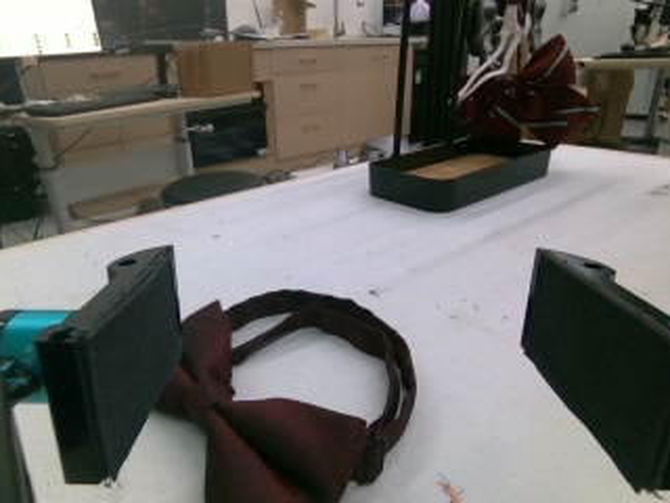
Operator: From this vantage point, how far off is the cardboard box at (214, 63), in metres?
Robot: ~1.579 metres
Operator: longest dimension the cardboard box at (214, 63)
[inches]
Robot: ~10.7 inches
